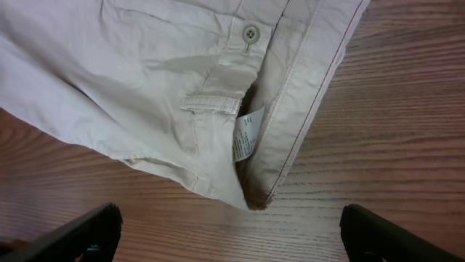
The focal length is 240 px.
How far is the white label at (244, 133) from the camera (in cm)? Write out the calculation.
True size ≈ 4.3 cm
Opposite edges: (237, 161), (250, 113)
Apparent size = √((250 - 237)² + (161 - 113)²) = 50 px
Distance from the camera = focal length · true size / apparent size = 240 · 4.3 / 50 = 20.6 cm
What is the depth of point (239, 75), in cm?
22.7
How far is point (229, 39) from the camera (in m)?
0.24
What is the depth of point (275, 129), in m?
0.24
